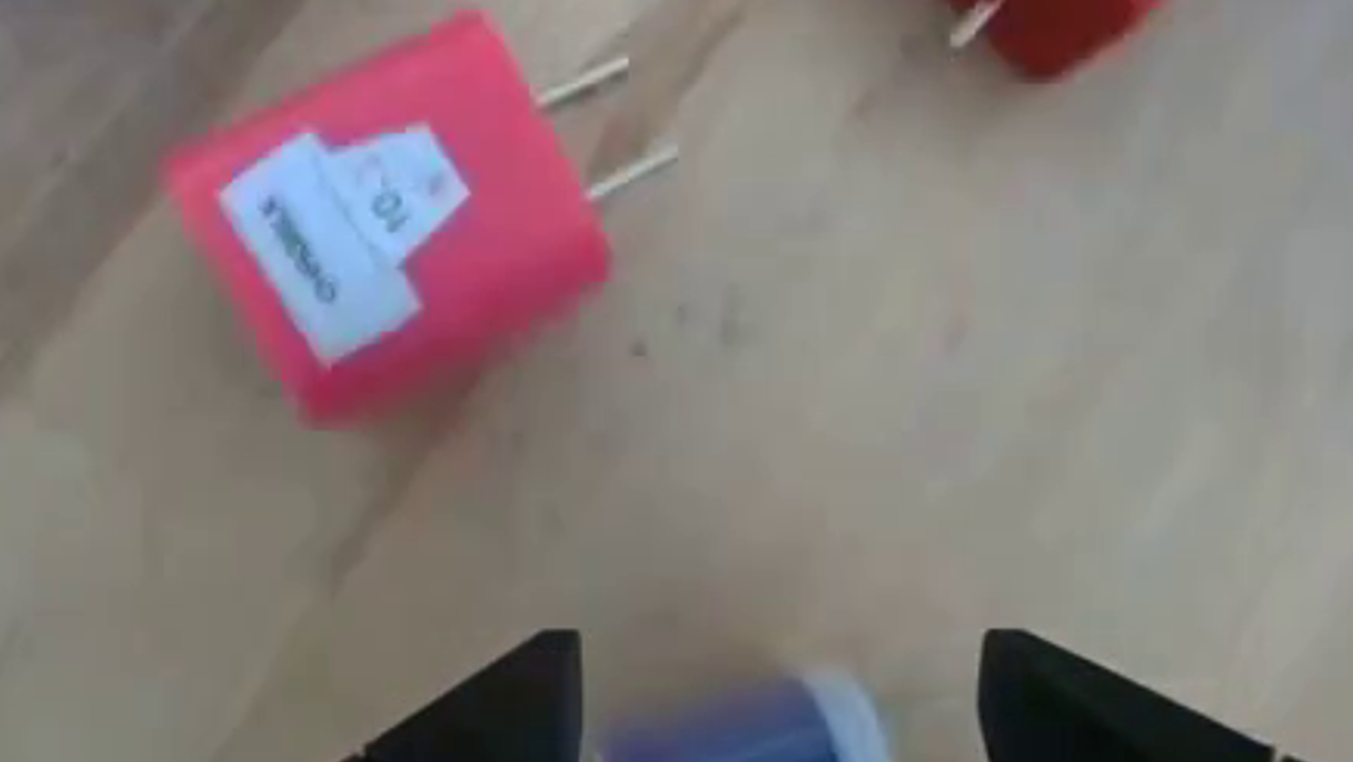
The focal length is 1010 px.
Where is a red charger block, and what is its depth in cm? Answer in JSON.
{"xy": [385, 209], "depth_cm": 9.4}
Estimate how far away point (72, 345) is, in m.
0.121
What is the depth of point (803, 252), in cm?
14.1
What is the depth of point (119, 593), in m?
0.124
